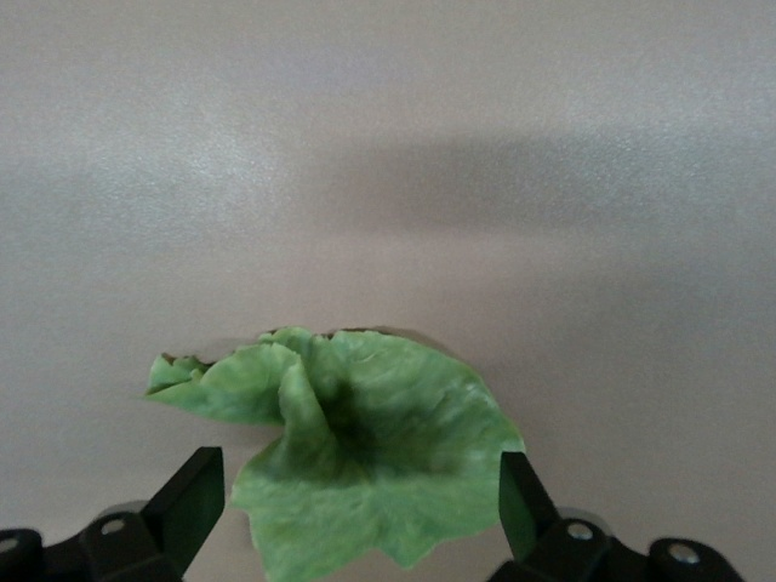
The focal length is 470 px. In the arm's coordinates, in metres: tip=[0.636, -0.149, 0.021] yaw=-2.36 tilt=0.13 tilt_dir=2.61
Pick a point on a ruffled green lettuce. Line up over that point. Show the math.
Ruffled green lettuce: at (383, 460)
Where the gripper would land: (363, 450)
Offset right in the image ≈ 0.007 m
Offset up in the image ≈ -0.004 m
Image right, in the arm's axes = (cos(yaw), sin(yaw)) = (cos(-2.36), sin(-2.36)) = (-0.710, -0.704)
Image up, in the arm's axes = (-sin(yaw), cos(yaw)) = (0.704, -0.710)
Move = offset right × image right + offset up × image up = 0.007 × (-0.710, -0.704) + (-0.004) × (0.704, -0.710) = (-0.008, -0.002) m
Goal = tip + move = (0.636, -0.149) + (-0.008, -0.002) = (0.628, -0.151) m
Distance to move = √((-0.008)² + (-0.002)²) = 0.008 m
Lined up to begin with (within 0.02 m)? 0.008 < 0.02, so yes
